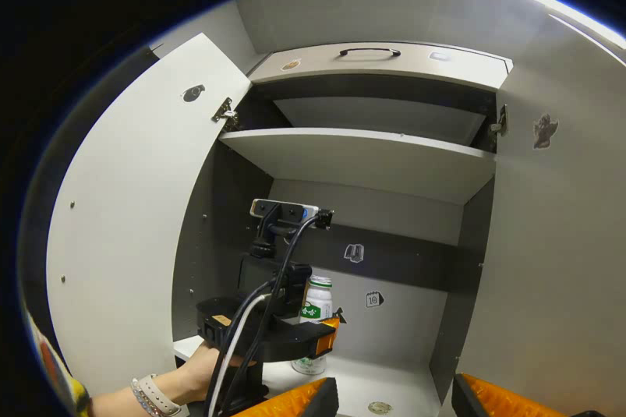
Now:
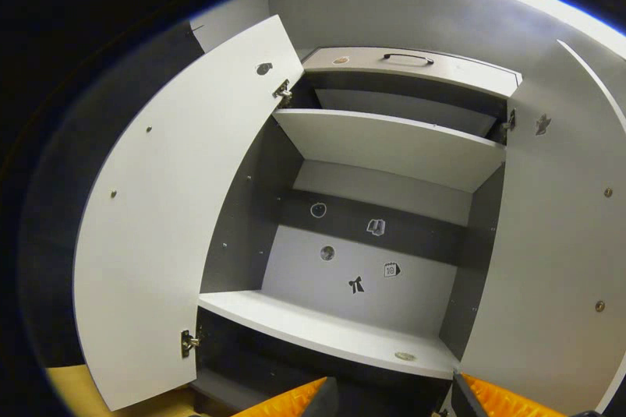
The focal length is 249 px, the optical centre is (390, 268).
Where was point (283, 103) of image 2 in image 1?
[230, 124]
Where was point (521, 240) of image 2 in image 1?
[506, 307]
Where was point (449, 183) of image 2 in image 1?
[434, 197]
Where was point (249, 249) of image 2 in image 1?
[220, 292]
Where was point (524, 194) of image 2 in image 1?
[516, 237]
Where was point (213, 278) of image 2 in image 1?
[184, 327]
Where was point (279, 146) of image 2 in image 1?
[238, 170]
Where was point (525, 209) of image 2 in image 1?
[516, 262]
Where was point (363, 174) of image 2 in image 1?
[337, 191]
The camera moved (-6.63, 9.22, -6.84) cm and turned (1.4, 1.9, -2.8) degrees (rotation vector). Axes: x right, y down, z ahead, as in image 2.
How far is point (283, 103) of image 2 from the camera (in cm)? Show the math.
Same point in image 1: (230, 124)
Lens distortion: too large to triangulate
Depth ~ 40.5 cm
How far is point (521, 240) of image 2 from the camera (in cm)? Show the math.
Same point in image 1: (506, 307)
Lens distortion: too large to triangulate
Depth ~ 28.4 cm
